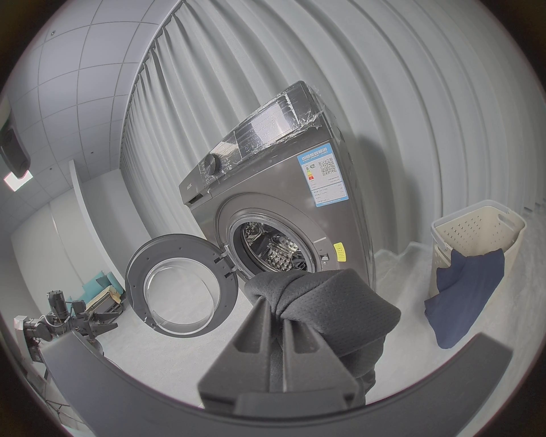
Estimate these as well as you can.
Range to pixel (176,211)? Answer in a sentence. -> From the lens, pixel (176,211) is about 1692 millimeters away.
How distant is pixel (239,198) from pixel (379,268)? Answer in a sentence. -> The distance separating pixel (379,268) and pixel (239,198) is roughly 855 millimeters.
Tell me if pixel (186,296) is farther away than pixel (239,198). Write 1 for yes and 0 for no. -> 1
